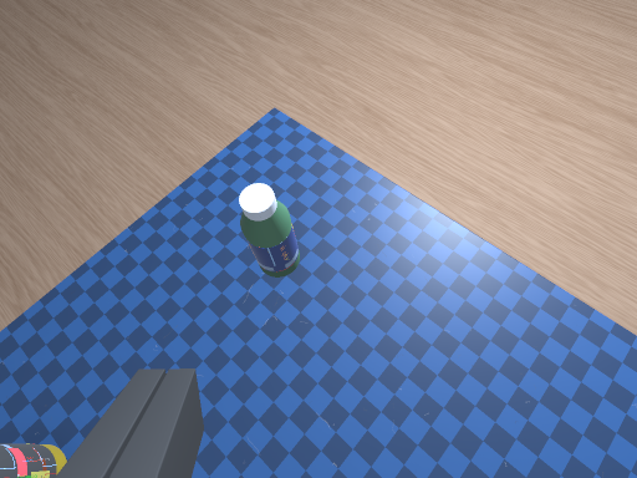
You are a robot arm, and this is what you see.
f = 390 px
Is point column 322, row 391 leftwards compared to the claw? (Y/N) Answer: N
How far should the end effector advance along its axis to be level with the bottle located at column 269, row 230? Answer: 24.4 cm
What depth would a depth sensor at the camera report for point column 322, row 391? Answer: 36.1 cm
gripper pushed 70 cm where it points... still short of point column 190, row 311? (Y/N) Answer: N
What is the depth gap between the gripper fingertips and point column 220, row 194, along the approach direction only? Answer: 38.7 cm
